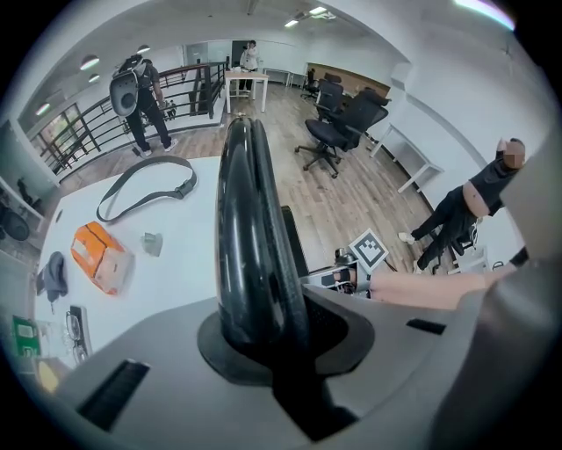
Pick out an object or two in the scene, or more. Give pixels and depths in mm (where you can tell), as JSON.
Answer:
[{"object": "orange pouch", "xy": [101, 255]}, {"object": "grey strap", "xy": [145, 185]}, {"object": "white table", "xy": [176, 237], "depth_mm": 217}]

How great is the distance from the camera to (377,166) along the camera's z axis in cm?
200.6

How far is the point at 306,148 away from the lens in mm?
1620

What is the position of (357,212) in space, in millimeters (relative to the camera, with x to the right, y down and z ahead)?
(875, -102, 1373)

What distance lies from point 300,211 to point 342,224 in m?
0.453

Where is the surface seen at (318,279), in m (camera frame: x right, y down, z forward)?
(0.070, 0.108, 0.229)

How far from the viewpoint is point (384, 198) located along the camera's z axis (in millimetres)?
1596

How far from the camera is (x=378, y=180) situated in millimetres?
1786

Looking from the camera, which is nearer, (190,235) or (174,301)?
(174,301)

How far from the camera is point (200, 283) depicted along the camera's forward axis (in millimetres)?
189

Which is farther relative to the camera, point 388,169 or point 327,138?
point 388,169

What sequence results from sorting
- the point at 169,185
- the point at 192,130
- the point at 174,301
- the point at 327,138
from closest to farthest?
the point at 174,301 → the point at 169,185 → the point at 327,138 → the point at 192,130

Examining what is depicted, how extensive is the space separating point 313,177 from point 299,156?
0.410m

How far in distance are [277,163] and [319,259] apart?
1188 mm

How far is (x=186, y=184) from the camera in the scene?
9.91 inches

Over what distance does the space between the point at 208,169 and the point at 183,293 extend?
11.62 inches

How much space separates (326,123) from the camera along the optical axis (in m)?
1.356

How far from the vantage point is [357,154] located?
6.785ft
